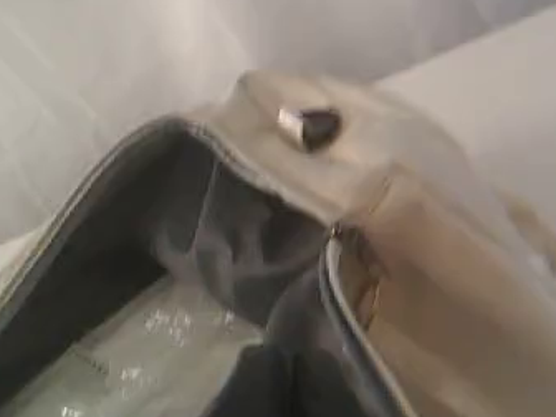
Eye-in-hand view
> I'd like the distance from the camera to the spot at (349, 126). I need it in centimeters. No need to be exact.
The depth is 44 cm.
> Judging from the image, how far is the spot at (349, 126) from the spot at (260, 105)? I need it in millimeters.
Somewhere around 90 mm.
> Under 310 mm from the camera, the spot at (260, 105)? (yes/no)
no
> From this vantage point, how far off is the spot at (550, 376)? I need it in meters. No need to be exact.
Approximately 0.38 m.
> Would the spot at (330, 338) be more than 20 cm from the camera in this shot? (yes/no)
yes
